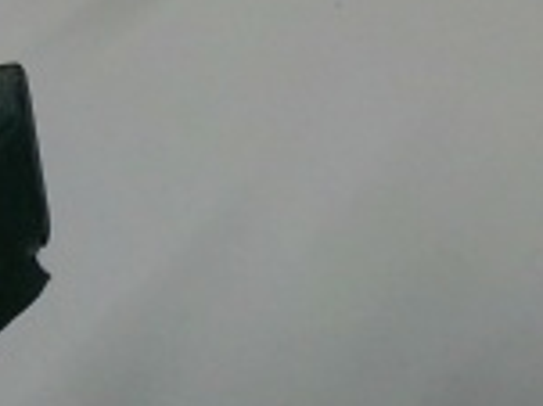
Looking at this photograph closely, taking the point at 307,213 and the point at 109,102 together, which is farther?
the point at 109,102

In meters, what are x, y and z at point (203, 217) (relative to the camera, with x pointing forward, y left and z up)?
(0.179, 0.015, -0.003)

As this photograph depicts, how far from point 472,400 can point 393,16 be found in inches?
4.49

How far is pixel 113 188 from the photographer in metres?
0.19

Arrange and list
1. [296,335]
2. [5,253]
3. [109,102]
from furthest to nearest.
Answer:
1. [109,102]
2. [296,335]
3. [5,253]

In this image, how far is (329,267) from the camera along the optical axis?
0.534ft

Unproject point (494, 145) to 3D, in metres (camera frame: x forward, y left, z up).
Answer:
(0.174, -0.051, 0.013)

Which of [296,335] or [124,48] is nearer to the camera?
[296,335]

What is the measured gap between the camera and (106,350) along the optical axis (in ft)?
0.53

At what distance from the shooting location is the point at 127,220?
184 mm

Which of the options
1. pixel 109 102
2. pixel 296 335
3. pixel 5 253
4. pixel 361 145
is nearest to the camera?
pixel 5 253

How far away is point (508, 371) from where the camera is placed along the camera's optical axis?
0.14 metres

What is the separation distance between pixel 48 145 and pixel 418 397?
11.8cm

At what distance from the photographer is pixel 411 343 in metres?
0.15

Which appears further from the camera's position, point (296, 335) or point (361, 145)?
point (361, 145)

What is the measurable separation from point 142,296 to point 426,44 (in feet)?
0.32

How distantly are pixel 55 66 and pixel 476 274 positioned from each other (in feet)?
0.46

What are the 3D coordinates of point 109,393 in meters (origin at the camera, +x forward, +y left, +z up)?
(0.156, 0.030, -0.036)

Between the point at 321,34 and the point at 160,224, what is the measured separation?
7.3cm

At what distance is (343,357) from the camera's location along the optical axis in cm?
14.9

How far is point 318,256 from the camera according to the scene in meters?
0.17

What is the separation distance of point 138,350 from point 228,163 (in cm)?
5.1

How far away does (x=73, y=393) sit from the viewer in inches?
6.20
